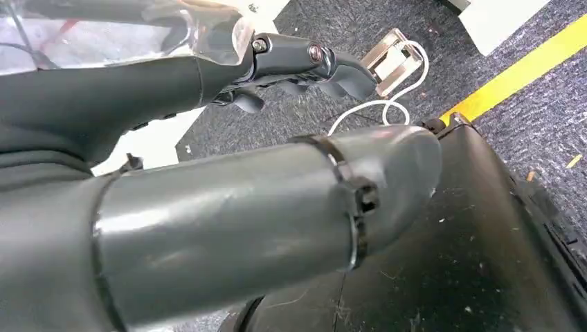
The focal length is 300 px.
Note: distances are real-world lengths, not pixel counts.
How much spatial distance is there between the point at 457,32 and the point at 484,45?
0.213 ft

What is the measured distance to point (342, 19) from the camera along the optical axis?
0.81 meters

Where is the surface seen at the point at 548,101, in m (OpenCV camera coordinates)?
(0.417, -0.117, 0.496)

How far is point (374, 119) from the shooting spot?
69.1 centimetres

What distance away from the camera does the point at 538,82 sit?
0.51 m

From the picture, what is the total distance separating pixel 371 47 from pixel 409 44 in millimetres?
102

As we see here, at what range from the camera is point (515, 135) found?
52.2cm

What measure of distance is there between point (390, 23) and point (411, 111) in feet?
0.76

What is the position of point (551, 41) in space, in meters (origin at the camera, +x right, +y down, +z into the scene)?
(0.424, -0.219, 0.500)

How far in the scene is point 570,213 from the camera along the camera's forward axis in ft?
1.52

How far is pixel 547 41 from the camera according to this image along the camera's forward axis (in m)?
0.50

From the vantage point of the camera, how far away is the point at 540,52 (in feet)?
1.67

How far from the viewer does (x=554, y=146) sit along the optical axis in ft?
1.59

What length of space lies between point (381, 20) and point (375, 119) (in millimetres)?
251

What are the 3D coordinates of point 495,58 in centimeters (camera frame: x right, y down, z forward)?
(36.5, -21.0, 55.3)

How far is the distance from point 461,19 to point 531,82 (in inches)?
7.55

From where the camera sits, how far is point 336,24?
2.676ft

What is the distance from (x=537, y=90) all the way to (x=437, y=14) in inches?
10.15
